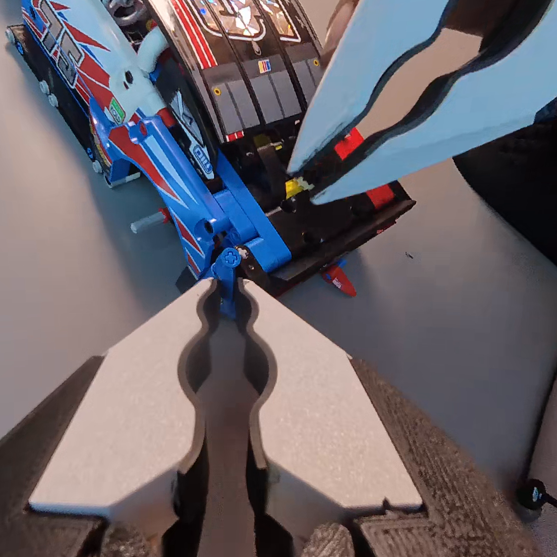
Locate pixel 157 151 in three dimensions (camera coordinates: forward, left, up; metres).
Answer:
(0.161, 0.049, 0.049)

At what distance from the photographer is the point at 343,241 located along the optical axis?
0.608 ft

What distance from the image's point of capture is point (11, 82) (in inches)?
7.52

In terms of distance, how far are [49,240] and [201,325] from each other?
10.8 cm

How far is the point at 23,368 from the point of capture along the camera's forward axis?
145 mm

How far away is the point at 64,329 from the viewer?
6.23 inches

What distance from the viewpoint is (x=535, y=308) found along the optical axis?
308 mm

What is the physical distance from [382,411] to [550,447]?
0.735 ft

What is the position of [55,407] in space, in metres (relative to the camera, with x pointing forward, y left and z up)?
(0.074, 0.046, -0.026)

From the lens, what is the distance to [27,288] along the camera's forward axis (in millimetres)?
158

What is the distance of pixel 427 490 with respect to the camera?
67 mm

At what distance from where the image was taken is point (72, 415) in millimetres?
73

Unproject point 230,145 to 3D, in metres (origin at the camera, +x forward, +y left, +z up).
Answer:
(0.170, 0.021, 0.054)

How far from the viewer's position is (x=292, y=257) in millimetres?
171

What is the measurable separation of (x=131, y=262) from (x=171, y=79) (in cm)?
7.8
